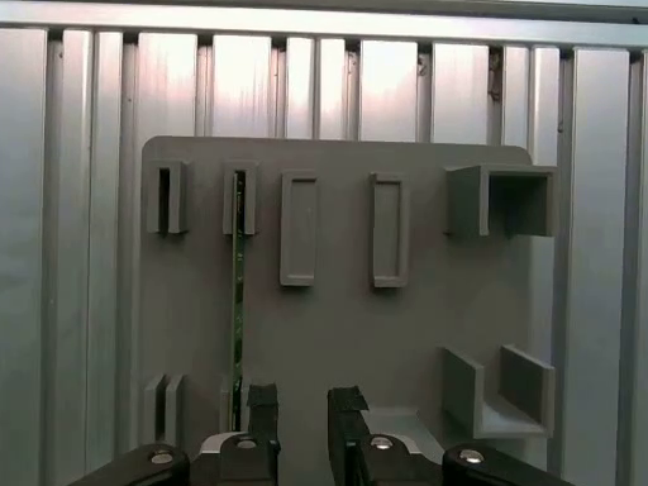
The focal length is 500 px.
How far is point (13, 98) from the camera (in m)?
0.265
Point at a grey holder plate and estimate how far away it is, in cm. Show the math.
Location: (365, 284)
Edge pixels: (139, 320), (527, 330)
Size in pixels = √((527 - 139)² + (330 - 320)²) = 388 px
True size ≈ 20.6 cm
Distance from the camera = focal length × true size / size in pixels = 500 × 20.6 / 388 = 26.5 cm
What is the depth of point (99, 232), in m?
0.267
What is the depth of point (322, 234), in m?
0.262
